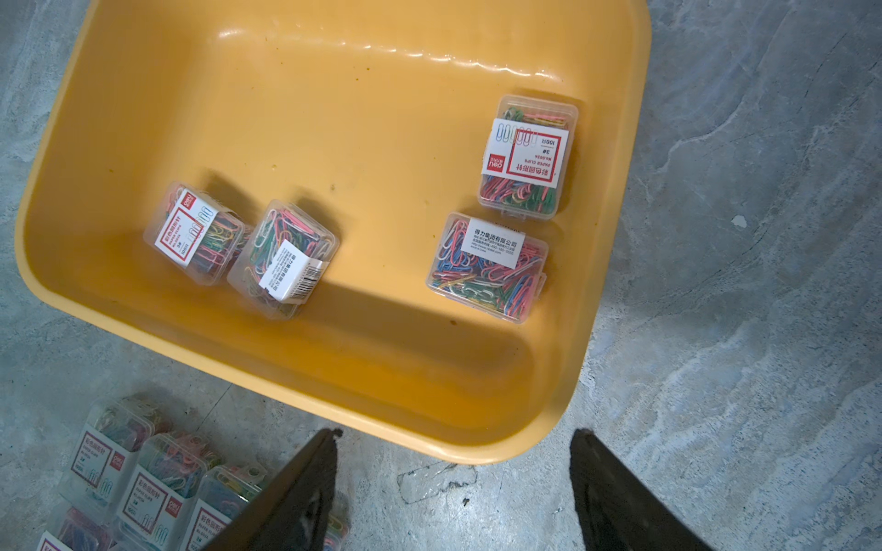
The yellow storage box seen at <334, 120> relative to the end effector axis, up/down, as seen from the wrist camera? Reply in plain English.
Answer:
The yellow storage box seen at <334, 120> is 7.9 centimeters up.
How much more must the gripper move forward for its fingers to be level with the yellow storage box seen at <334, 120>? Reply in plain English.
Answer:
The yellow storage box seen at <334, 120>: 20.9 centimeters.
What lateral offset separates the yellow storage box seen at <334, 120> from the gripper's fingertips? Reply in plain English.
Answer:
Best guess: 9.4 centimeters to the left.
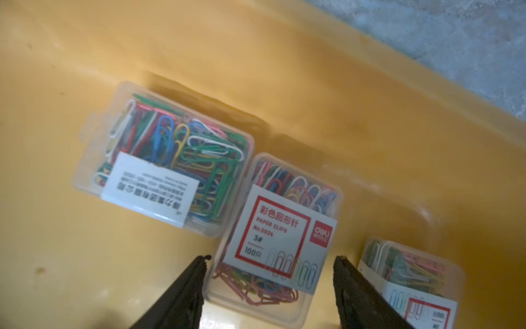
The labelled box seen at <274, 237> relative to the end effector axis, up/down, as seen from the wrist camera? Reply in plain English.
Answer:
The labelled box seen at <274, 237> is 1.9 centimeters up.
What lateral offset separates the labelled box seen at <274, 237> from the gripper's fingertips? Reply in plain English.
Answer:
Best guess: 0.3 centimeters to the right.
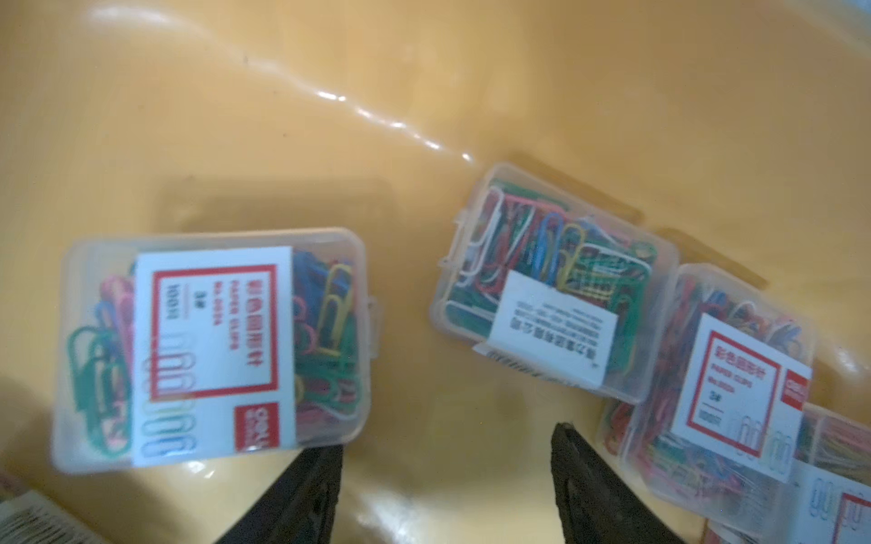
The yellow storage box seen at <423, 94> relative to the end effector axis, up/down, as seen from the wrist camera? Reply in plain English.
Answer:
The yellow storage box seen at <423, 94> is 9.1 centimeters up.
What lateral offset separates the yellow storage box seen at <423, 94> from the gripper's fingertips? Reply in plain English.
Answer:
Best guess: 0.7 centimeters to the left.
